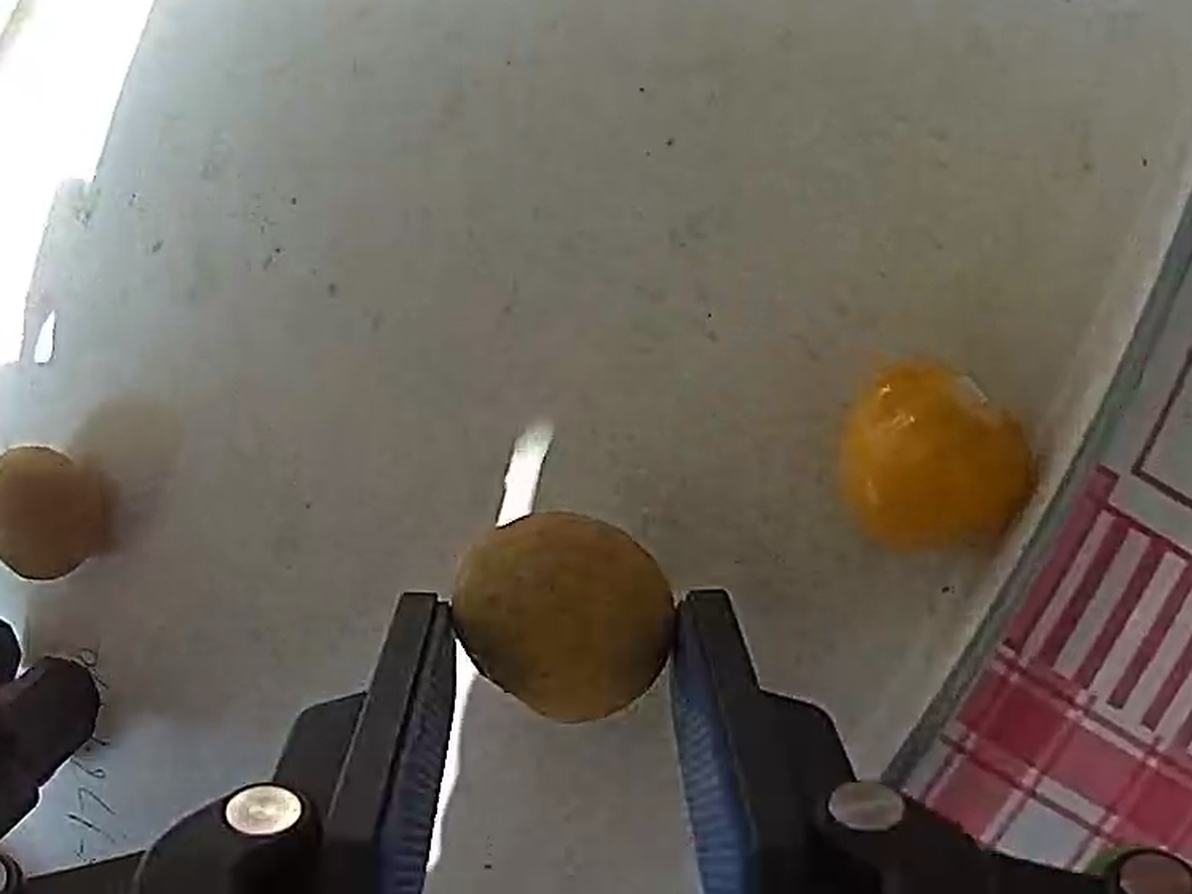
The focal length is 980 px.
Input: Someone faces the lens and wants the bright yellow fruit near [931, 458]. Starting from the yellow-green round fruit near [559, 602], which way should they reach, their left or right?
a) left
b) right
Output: a
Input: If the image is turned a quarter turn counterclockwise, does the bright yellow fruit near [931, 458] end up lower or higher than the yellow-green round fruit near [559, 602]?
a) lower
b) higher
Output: b
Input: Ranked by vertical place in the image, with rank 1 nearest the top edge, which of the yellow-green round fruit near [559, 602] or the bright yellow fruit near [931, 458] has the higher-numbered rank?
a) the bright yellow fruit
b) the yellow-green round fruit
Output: b
